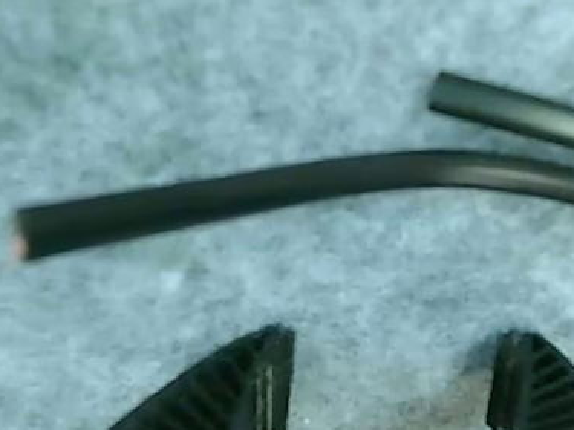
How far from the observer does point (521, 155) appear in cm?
15.1

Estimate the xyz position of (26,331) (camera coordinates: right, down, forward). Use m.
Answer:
(-0.064, 0.029, 0.174)

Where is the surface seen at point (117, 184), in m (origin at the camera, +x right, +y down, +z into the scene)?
(-0.037, -0.007, 0.155)

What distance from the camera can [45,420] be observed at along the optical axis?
0.190 m

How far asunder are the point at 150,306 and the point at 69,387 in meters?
0.036

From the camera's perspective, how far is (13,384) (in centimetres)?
18.4

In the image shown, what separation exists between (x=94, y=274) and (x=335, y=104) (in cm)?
6.9

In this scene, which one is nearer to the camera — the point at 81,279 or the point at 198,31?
the point at 198,31

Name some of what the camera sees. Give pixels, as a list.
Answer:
- black cable (280, 181)

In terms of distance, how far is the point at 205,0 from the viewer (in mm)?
135

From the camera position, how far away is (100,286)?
166 millimetres

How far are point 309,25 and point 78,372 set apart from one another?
0.106 m

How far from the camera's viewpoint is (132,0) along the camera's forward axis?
0.445 feet

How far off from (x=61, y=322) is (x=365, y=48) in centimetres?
9.8

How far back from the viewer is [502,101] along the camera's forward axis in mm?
137

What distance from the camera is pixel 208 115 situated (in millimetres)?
147
